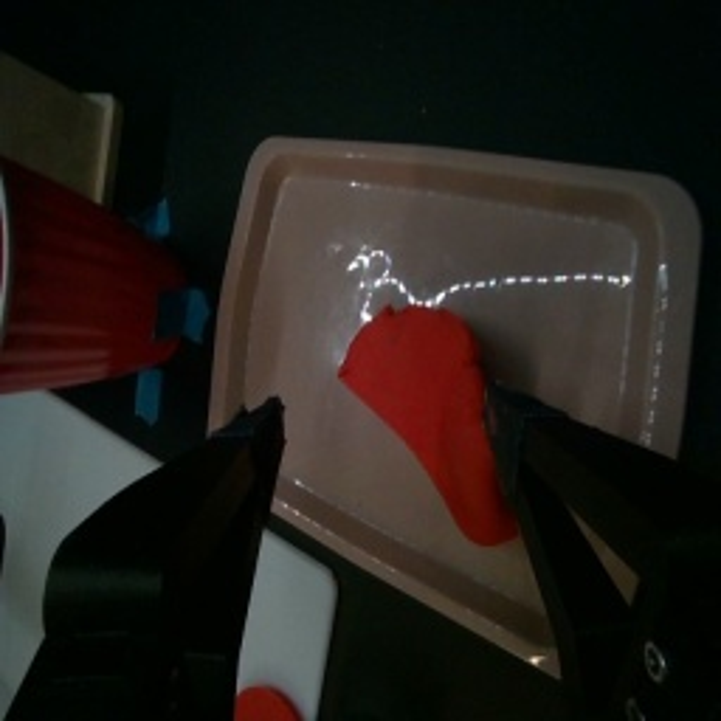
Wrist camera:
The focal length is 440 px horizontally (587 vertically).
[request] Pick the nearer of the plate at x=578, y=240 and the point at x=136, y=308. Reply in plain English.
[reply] The nearer one is the plate at x=578, y=240.
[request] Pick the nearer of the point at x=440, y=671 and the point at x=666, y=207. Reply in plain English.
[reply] The nearer one is the point at x=666, y=207.
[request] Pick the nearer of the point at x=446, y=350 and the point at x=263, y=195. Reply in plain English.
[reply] The nearer one is the point at x=446, y=350.
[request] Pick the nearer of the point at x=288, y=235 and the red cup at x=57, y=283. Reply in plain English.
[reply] The nearer one is the red cup at x=57, y=283.
